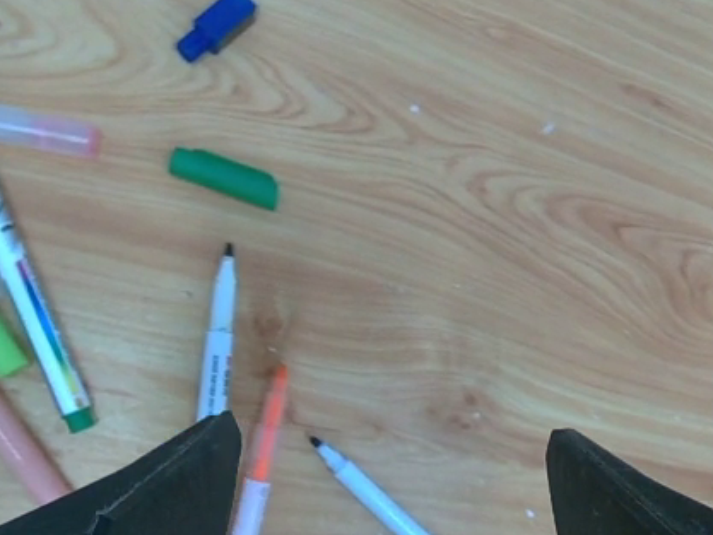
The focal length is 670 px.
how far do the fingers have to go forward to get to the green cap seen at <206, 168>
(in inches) About 5.1 in.
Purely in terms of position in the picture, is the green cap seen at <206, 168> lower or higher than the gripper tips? Higher.
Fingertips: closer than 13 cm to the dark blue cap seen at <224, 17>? Nope.
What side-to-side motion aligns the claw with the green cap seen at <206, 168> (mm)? 73 mm to the left.
